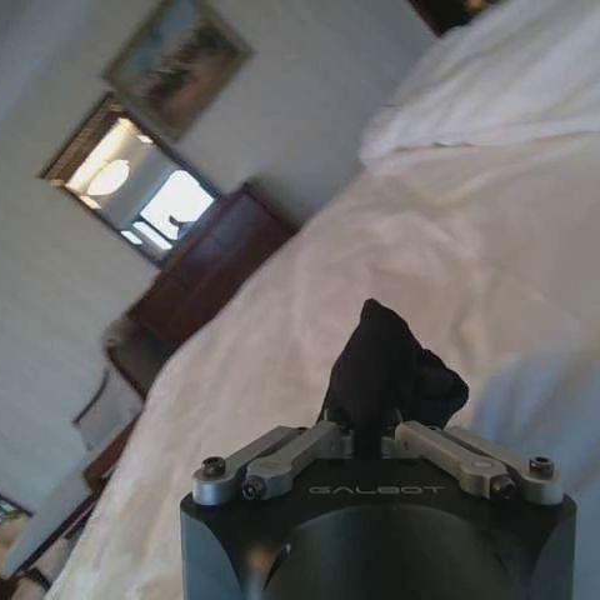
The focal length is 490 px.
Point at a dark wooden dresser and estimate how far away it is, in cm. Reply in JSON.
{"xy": [239, 231], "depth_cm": 308.5}
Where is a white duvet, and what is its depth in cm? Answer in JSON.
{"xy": [564, 268], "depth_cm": 35.5}
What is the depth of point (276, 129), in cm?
336.7
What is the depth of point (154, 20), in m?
3.099
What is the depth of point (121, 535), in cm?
69.3
